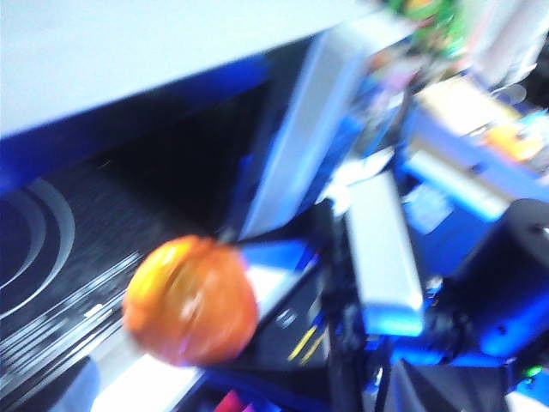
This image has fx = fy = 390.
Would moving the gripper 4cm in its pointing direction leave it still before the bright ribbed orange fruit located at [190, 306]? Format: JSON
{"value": true}
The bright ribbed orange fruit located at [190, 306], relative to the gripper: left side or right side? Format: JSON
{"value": "left"}
